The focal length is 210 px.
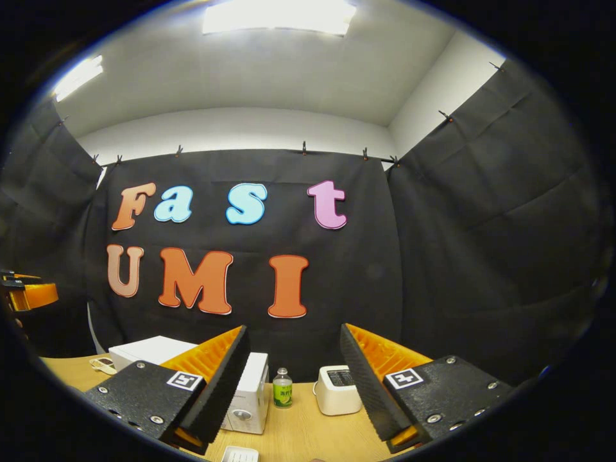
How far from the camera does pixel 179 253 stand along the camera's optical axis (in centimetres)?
76.9

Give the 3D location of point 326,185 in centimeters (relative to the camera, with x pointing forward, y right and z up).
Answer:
(98.9, 9.6, 25.5)

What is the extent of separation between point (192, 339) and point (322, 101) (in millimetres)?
2568

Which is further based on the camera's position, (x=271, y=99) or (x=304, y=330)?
(x=271, y=99)

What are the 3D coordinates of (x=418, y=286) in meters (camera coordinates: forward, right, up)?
(0.786, 0.496, -0.274)

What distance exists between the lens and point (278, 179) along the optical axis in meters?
0.97

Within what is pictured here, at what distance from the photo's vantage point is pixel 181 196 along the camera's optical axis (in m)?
0.87

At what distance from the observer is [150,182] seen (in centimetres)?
88.2

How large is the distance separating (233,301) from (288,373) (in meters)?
0.43

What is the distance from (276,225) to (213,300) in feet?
1.49

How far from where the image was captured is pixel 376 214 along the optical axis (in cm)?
96.4

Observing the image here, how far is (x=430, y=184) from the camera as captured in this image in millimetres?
840

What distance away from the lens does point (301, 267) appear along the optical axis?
82.5cm

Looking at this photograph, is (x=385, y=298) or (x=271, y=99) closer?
(x=385, y=298)

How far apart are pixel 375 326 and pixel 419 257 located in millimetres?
401

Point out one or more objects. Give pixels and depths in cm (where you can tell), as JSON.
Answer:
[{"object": "microwave", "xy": [250, 394]}, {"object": "small white appliance", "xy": [335, 389], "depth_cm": 39.4}, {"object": "small green bottle", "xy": [283, 389], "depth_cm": 42.6}, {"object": "wooden table", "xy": [298, 436]}]

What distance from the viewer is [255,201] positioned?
0.91m

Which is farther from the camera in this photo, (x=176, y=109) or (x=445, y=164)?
(x=176, y=109)
